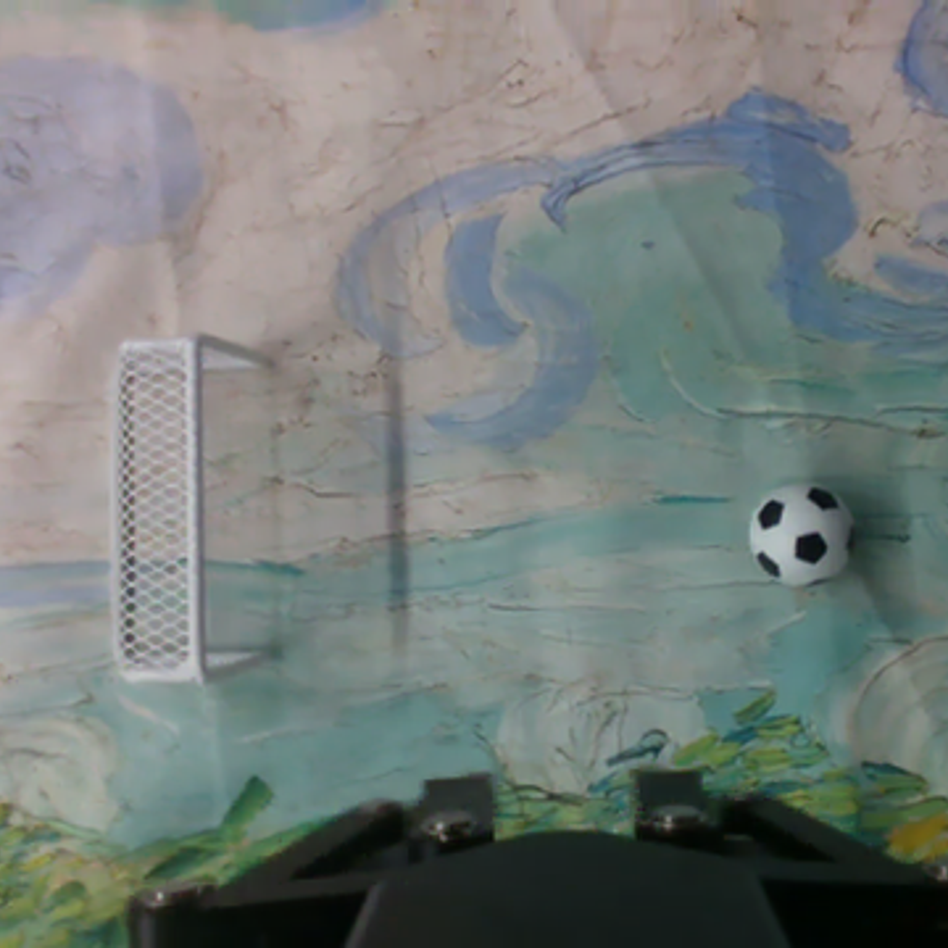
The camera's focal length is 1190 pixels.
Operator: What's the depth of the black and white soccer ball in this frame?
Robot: approx. 38.7 centimeters
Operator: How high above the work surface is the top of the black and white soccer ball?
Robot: approx. 3.4 centimeters
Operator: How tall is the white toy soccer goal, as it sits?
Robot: approx. 6.2 centimeters
